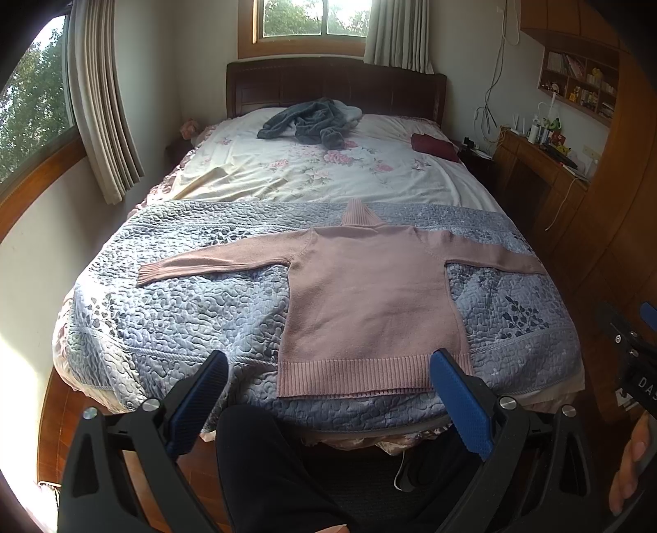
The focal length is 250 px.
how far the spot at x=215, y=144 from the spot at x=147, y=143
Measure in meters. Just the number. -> 0.70
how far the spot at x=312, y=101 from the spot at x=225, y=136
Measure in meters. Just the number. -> 0.79
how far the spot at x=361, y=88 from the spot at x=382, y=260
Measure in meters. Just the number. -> 1.71
